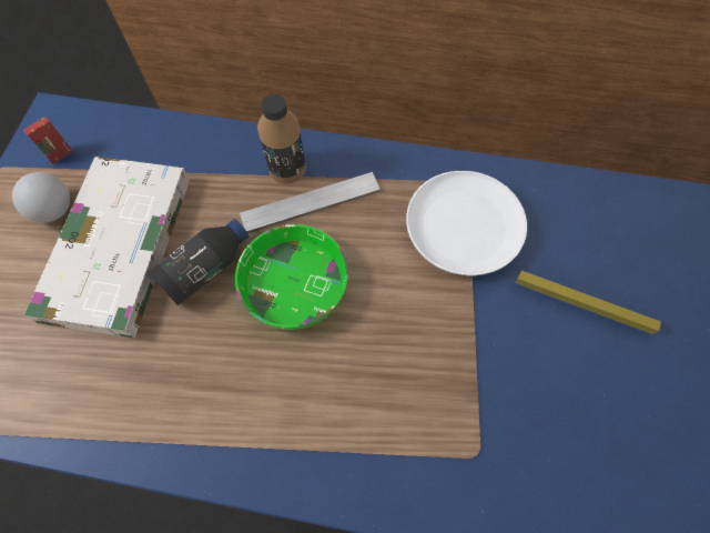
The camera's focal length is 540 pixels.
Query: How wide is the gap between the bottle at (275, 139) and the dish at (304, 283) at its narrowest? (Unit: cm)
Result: approximately 8.4 cm
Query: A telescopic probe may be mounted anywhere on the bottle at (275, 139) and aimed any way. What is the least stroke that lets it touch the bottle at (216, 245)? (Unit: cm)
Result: approximately 9.2 cm
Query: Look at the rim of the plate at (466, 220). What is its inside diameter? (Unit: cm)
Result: approximately 15.4 cm
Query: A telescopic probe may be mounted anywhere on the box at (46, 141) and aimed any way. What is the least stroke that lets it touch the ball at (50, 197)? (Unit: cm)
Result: approximately 5.0 cm
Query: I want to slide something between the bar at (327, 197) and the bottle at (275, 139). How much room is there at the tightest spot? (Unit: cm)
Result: approximately 2.6 cm
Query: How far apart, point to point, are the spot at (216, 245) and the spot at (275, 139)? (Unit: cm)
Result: approximately 15.2 cm
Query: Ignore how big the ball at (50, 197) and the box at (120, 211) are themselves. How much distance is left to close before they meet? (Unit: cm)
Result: approximately 1.1 cm
